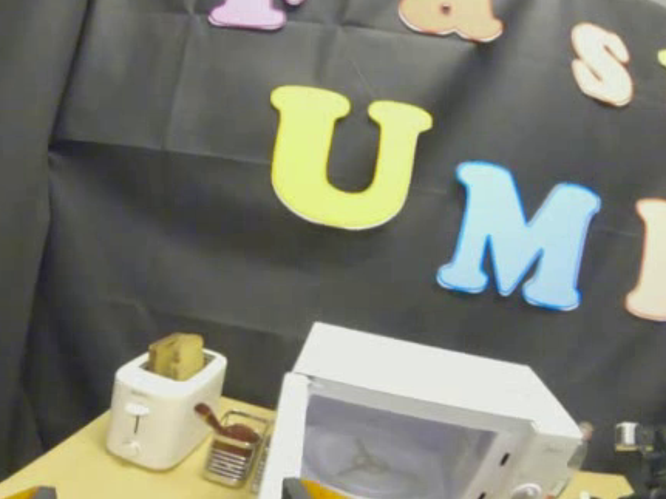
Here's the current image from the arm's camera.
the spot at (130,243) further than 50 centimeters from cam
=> Yes.
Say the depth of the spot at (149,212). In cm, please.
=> Approximately 106 centimeters.
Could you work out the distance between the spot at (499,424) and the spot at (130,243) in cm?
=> Approximately 89 centimeters.
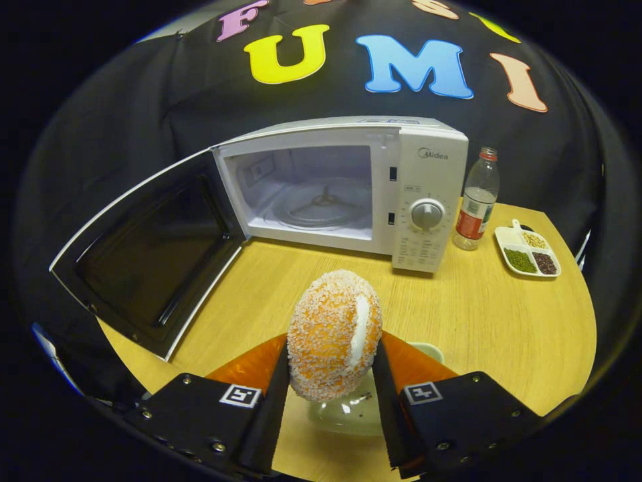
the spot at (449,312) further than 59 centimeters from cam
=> No.
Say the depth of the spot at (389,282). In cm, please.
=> Approximately 32 centimeters.
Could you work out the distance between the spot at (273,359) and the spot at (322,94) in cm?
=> Approximately 72 centimeters.
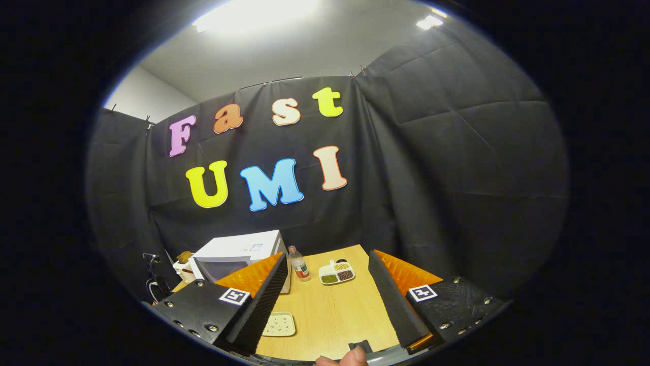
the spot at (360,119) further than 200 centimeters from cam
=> No.
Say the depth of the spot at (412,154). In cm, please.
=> Approximately 72 centimeters.
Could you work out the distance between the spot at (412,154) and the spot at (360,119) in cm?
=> Approximately 48 centimeters.
